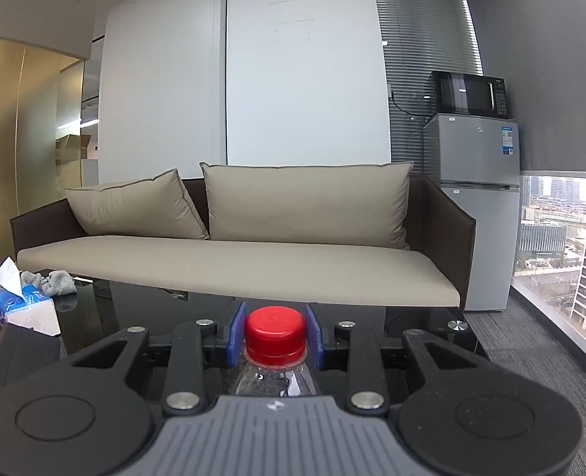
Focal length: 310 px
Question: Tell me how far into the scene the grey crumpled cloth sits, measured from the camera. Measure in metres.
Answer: approximately 0.60m

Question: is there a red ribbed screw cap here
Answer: yes

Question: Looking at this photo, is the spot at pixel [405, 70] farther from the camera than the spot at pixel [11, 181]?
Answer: no

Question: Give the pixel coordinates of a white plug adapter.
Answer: I don't see any white plug adapter in this image.

